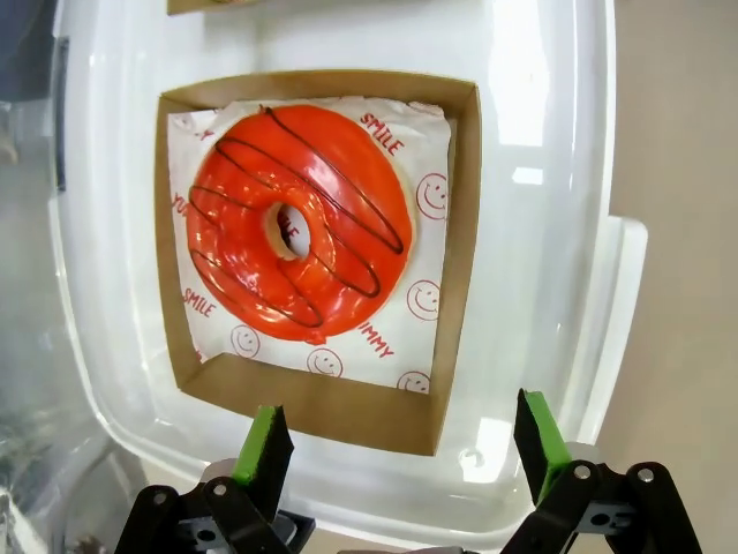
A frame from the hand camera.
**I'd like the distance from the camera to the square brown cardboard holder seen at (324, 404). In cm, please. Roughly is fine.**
19 cm.

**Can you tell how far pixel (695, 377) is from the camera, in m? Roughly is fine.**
0.15 m.

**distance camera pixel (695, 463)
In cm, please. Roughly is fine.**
16 cm.

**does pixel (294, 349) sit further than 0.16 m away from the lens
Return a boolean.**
True

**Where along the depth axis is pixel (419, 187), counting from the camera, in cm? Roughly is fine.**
16 cm.

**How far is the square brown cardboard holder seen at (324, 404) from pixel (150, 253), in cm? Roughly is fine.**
13 cm.

